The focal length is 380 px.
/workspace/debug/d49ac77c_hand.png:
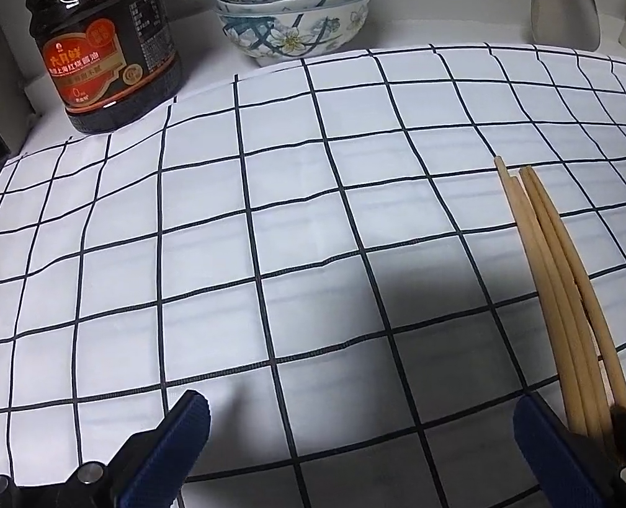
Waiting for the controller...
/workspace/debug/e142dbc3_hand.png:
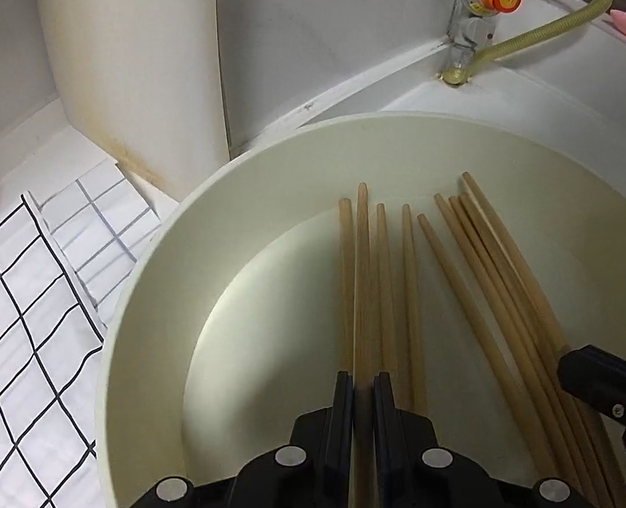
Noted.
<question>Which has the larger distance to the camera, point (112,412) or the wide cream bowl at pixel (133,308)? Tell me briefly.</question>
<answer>The wide cream bowl at pixel (133,308).</answer>
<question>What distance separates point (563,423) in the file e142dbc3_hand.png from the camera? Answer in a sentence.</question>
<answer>It's 13.8 cm away.</answer>
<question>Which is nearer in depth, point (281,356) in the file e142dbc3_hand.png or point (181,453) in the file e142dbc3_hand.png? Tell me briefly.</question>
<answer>Point (181,453) in the file e142dbc3_hand.png.</answer>
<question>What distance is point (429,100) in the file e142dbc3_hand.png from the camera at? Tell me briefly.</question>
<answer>Approximately 35.9 cm.</answer>
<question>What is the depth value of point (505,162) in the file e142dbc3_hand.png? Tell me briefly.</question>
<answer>Roughly 20.5 cm from the viewpoint.</answer>
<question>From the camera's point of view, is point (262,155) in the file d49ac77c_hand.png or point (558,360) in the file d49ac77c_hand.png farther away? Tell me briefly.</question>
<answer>Probably point (262,155) in the file d49ac77c_hand.png.</answer>
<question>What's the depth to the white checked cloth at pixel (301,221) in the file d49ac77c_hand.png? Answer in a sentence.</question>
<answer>That's 17.9 cm.</answer>
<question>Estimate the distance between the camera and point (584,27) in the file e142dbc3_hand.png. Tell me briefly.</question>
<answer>Maybe 26.1 cm.</answer>
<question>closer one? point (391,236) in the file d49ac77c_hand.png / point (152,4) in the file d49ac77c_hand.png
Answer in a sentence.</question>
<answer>The nearer one is point (391,236) in the file d49ac77c_hand.png.</answer>
